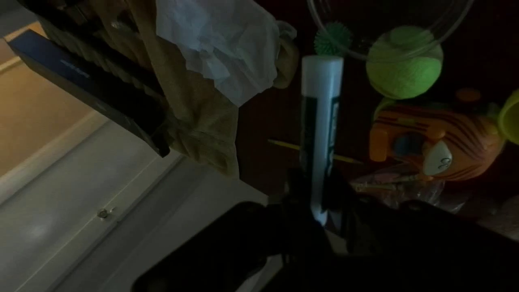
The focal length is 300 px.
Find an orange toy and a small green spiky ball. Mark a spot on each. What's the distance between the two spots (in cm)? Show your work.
Orange toy: pixel (449, 142), depth ≈ 27.8 cm
Small green spiky ball: pixel (327, 49), depth ≈ 31.8 cm
Gap across the image ≈ 14.6 cm
Depth gap = 31.8 - 27.8 = 4.0 cm
Straight-line distance = sqrt(gap across the image^2 + depth gap^2) = sqrt(14.6^2 + 4.0^2) = 15.1 cm
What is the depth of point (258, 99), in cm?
48.3
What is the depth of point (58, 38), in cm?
70.8
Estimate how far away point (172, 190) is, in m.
2.18
